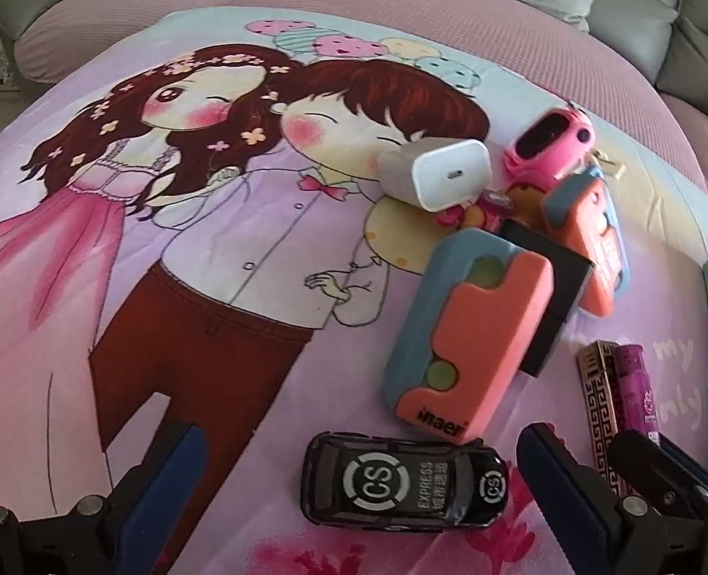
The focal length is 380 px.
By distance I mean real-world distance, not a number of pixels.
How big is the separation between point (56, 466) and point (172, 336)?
0.253ft

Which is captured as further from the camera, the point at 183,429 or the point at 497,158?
the point at 497,158

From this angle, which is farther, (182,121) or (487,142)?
(487,142)

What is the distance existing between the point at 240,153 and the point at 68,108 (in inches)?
7.14

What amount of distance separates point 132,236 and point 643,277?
29.3 cm

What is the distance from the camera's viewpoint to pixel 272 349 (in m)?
0.14

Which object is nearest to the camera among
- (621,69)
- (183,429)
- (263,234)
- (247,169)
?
(183,429)

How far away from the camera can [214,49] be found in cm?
25.9

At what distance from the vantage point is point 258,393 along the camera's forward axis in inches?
5.26

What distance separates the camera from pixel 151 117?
20.8cm

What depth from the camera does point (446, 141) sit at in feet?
0.55

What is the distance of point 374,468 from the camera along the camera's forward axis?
0.10m

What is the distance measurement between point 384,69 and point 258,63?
9.6cm

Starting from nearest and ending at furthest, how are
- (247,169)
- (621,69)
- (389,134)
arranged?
(247,169), (389,134), (621,69)

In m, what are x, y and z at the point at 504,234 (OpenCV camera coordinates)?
(0.056, -0.021, 0.132)

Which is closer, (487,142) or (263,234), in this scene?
(263,234)

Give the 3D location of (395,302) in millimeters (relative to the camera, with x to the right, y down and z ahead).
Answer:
(18, 6, 161)

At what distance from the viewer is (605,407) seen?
0.435 ft

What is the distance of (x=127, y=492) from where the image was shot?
66mm

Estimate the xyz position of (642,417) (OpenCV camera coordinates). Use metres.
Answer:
(0.123, 0.052, 0.119)

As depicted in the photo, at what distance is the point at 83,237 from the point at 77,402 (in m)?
0.09

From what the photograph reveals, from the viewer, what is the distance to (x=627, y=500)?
60mm

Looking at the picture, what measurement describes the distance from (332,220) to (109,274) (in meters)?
0.11
